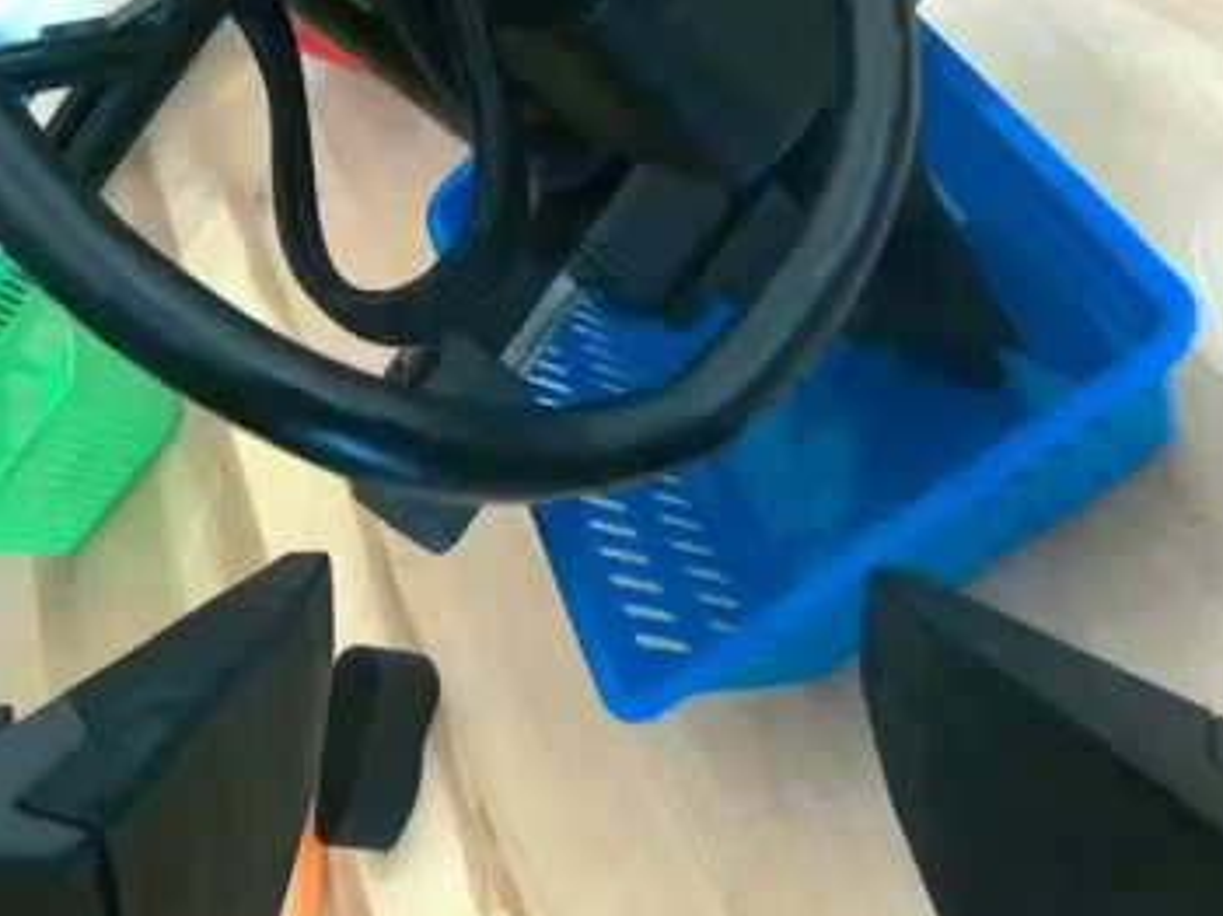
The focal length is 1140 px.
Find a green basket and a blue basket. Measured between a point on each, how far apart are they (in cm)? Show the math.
Green basket: at (50, 417), depth ≈ 42.6 cm
Blue basket: at (896, 470), depth ≈ 23.8 cm
Offset in the image plane ≈ 25.3 cm
Depth offset = 42.6 − 23.8 = 18.8 cm
Total distance = √(offset in the image plane² + depth offset²) = √(25.3² + 18.8²) = 31.5 cm
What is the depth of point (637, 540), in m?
0.23
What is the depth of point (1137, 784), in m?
0.07
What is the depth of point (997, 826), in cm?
8.1
